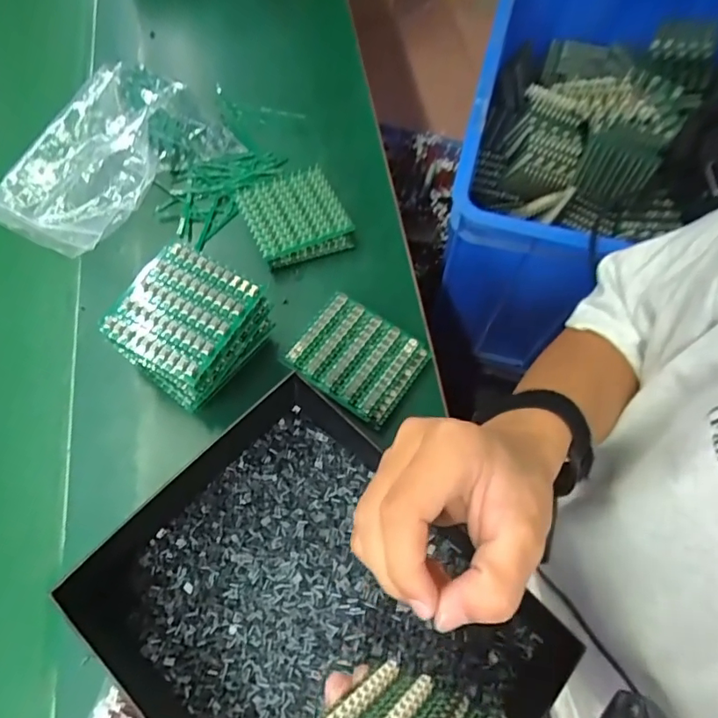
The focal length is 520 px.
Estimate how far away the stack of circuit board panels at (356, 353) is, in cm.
42.5
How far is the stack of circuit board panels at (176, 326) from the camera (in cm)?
39.4
